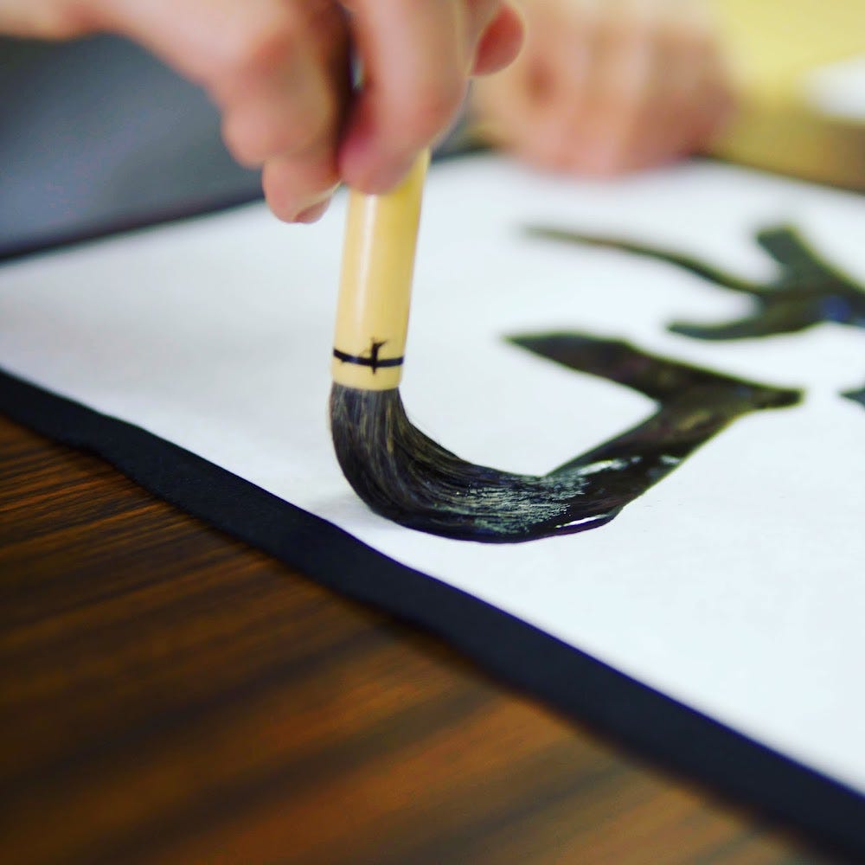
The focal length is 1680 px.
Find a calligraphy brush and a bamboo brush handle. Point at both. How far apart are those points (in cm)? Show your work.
Calligraphy brush: at (382, 415), depth ≈ 28.6 cm
Bamboo brush handle: at (378, 284), depth ≈ 27.8 cm
Offset across the image ≈ 2.2 cm
Depth offset = 28.6 − 27.8 = 0.8 cm
Total distance = √(offset across the image² + depth offset²) = √(2.2² + 0.8²) = 2.3 cm
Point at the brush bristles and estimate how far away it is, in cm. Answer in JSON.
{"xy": [447, 480], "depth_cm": 30.1}
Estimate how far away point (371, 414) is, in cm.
28.6
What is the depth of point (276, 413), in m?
0.332
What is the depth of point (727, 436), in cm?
32.9
